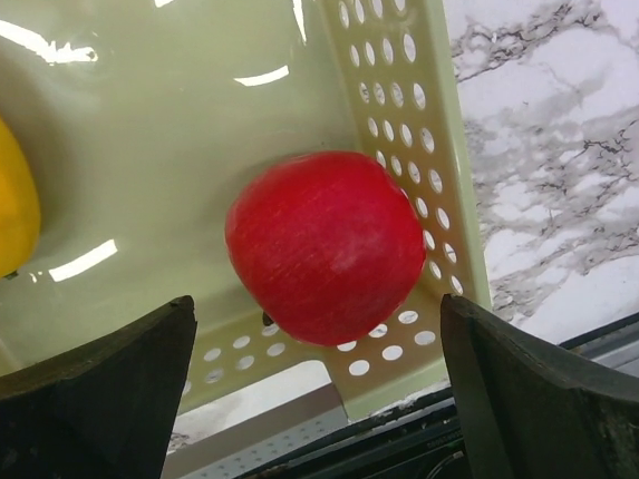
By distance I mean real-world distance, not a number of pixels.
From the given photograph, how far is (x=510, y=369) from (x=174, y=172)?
15.8 centimetres

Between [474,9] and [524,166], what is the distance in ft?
0.287

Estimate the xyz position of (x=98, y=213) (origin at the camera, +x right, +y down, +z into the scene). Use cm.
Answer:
(-9.6, -1.1, 19.3)

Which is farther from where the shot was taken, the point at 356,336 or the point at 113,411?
the point at 356,336

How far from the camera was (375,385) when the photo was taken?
0.535ft

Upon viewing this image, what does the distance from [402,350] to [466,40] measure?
150 millimetres

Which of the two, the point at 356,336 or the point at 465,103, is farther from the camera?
the point at 465,103

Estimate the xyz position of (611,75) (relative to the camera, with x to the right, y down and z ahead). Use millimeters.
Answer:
(161, -91, 234)

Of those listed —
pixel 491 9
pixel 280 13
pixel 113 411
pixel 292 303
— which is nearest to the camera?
pixel 113 411

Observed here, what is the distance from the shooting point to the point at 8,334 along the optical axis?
0.663 ft

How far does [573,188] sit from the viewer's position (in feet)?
0.835

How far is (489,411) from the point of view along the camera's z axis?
0.102 m

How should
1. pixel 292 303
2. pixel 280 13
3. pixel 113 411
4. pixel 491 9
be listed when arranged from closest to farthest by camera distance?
1. pixel 113 411
2. pixel 292 303
3. pixel 280 13
4. pixel 491 9

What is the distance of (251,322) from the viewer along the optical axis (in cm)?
21.9

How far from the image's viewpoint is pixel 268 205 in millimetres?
151

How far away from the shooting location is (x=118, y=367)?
98 millimetres

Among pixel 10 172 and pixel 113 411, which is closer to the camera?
pixel 113 411

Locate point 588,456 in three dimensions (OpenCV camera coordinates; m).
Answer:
(0.040, 0.032, 0.061)

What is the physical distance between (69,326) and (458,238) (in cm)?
18.0

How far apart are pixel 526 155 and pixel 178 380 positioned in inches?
8.28

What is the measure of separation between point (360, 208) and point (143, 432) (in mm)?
91

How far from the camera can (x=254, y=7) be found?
18.0 cm

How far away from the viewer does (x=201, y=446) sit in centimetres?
16.3
